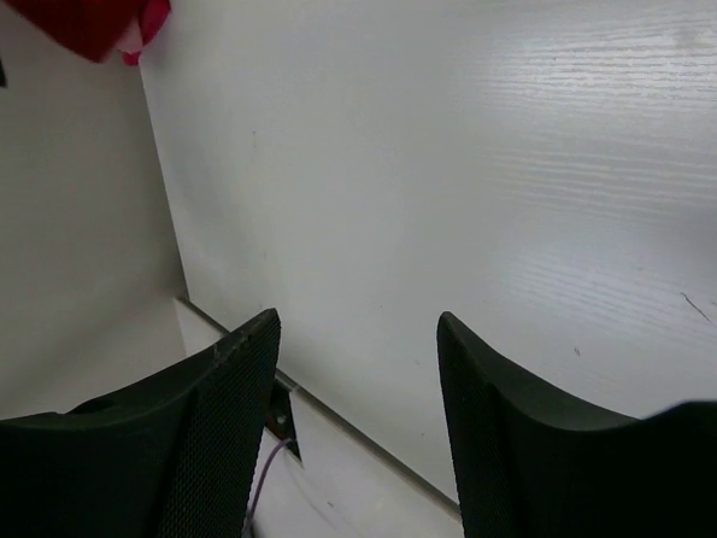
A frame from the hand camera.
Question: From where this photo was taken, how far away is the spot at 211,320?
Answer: around 0.789m

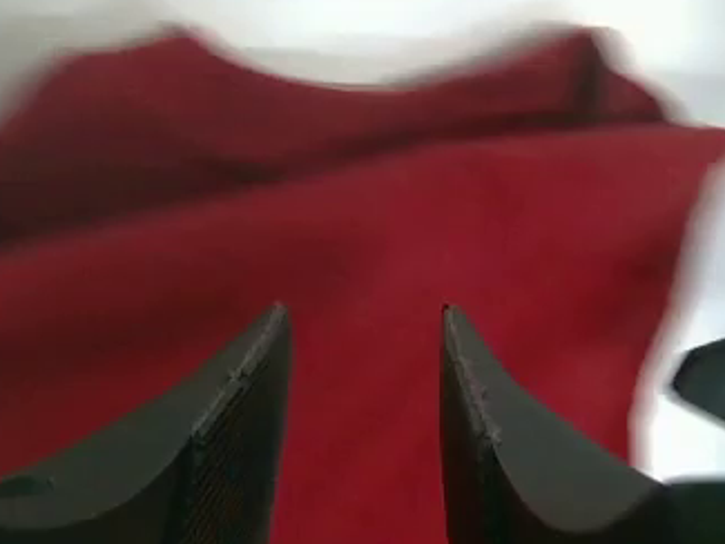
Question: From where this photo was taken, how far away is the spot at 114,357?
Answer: around 0.181m

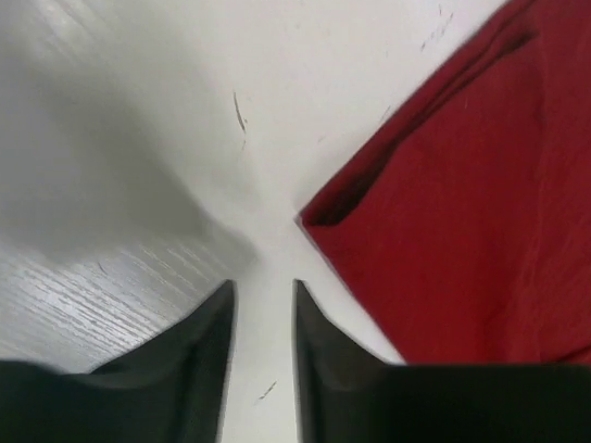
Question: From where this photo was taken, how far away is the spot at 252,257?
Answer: around 0.171m

